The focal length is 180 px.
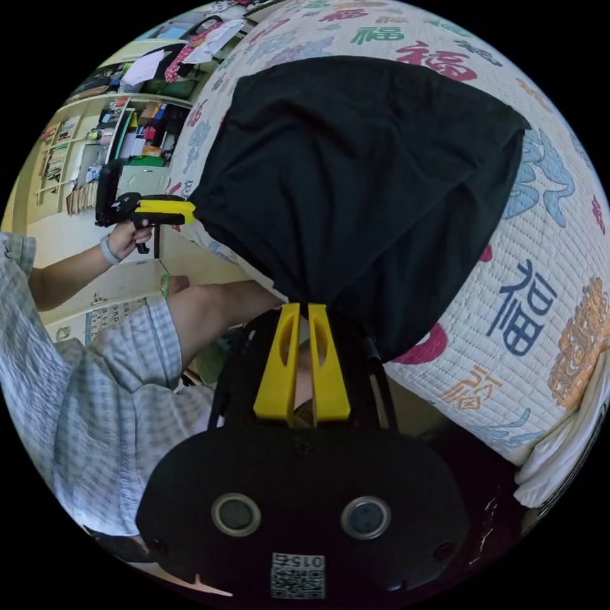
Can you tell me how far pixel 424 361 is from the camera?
0.156m

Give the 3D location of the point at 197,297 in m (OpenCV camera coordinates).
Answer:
(-0.233, -0.028, 0.344)

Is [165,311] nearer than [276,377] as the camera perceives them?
No

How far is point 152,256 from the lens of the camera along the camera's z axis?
6.497ft

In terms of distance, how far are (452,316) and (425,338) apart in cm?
3.4

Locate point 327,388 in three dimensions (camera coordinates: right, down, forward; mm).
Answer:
(9, 31, 68)

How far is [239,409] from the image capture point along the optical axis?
60 mm

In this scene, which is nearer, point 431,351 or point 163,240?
point 431,351

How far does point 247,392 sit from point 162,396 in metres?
0.264

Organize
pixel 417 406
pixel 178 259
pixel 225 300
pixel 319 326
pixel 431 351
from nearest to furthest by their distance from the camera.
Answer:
pixel 319 326, pixel 431 351, pixel 225 300, pixel 417 406, pixel 178 259

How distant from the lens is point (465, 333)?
12.7 centimetres

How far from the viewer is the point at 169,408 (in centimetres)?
19.1

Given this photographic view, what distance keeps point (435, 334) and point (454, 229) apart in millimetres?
97

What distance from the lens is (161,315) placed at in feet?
0.915

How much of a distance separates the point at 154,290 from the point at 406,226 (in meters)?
2.184

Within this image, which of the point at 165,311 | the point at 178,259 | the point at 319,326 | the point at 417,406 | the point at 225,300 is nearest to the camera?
the point at 319,326

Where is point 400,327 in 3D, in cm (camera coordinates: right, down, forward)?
(9.1, 1.6, 15.7)

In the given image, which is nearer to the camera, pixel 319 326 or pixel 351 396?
pixel 351 396

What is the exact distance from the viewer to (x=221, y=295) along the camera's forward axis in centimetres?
38.1

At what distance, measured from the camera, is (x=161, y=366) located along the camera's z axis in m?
0.255

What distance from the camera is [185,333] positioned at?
305mm

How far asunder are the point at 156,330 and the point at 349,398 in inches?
13.87

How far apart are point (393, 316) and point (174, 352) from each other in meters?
0.361
